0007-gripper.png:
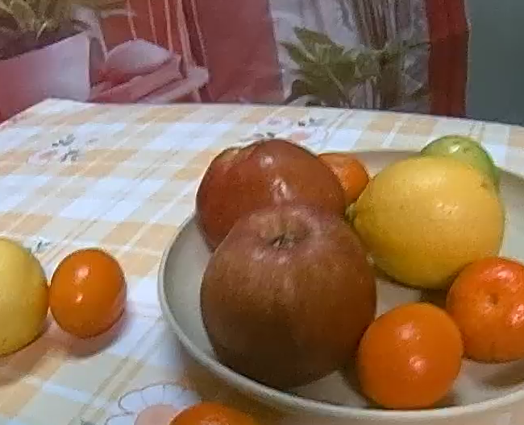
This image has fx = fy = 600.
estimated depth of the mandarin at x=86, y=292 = 25.2 cm
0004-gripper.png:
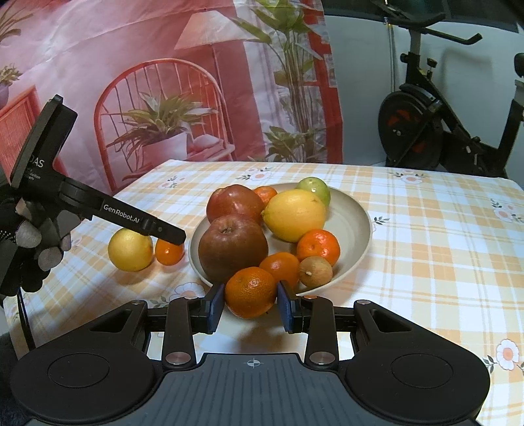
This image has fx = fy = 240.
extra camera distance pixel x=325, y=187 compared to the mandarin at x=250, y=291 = 14.3 cm
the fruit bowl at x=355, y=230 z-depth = 24.8 cm
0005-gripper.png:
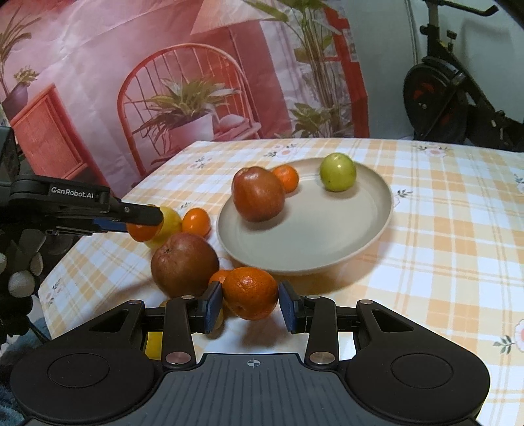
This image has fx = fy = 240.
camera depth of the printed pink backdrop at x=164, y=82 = 59.1 cm
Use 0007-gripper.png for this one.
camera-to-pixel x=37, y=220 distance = 38.3 cm
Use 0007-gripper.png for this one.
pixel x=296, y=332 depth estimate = 19.0 cm
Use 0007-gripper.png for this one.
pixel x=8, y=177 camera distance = 46.6 cm
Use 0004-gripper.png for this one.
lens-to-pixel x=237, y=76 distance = 67.1 cm
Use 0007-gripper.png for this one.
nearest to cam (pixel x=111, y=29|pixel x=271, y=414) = pixel x=271, y=414
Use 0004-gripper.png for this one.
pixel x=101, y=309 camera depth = 23.8 cm
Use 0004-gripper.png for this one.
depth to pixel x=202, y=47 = 57.3 cm
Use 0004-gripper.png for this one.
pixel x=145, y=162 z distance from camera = 67.5 cm
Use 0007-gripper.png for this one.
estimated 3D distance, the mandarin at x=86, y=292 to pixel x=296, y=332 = 10.7 cm
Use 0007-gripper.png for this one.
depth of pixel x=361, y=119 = 46.0 cm
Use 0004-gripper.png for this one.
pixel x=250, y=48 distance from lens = 63.5 cm
